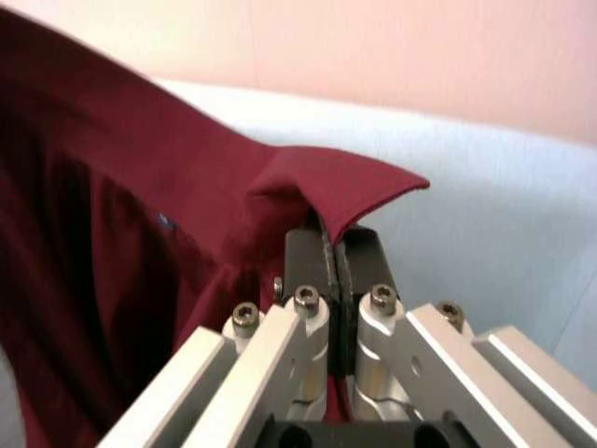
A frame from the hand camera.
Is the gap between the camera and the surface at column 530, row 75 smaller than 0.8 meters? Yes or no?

yes

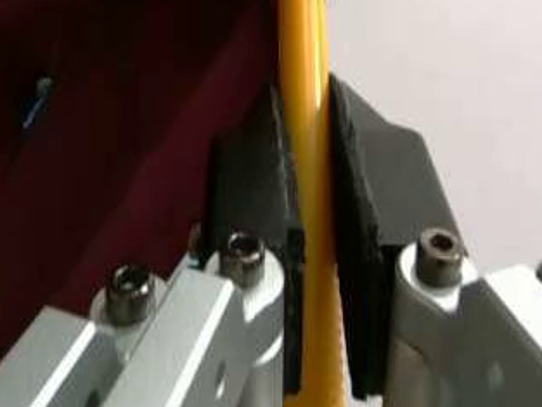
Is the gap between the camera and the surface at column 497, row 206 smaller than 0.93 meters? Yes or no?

yes

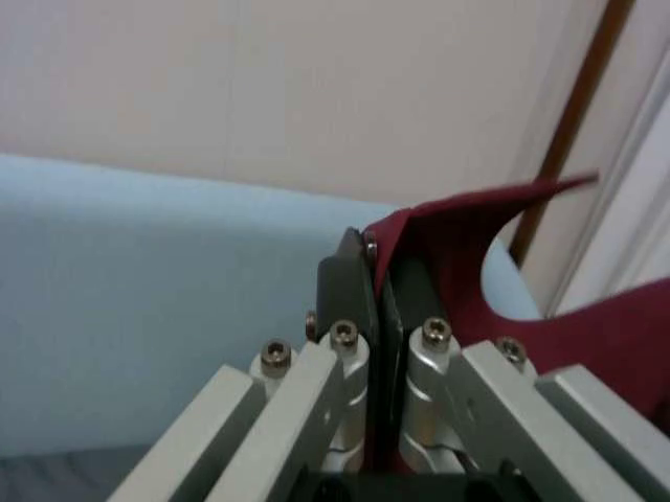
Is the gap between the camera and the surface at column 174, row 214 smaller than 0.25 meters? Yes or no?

no

